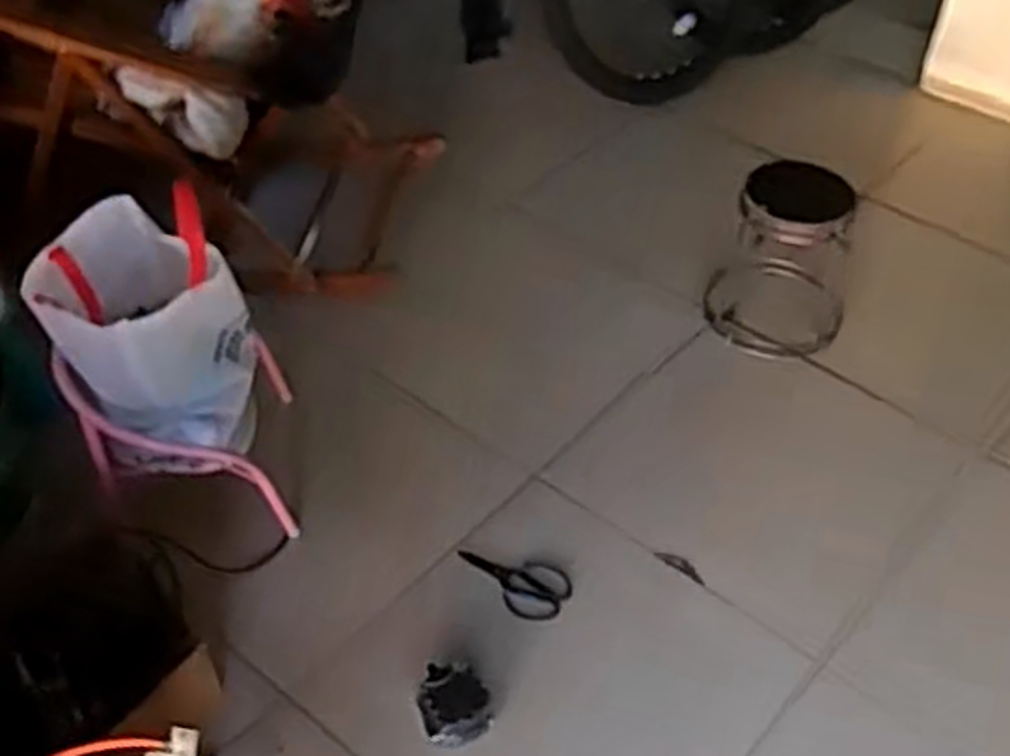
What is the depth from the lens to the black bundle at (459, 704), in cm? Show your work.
Edge pixels: (454, 661), (454, 747)
Actual span parallel to the image plane ~ 13.1 cm
Apparent span = 747 - 661 = 86 px
Focal length ~ 1110 px
Distance from the camera = focal length * actual span / apparent span = 1110 * 13.1 / 86 = 169.1 cm
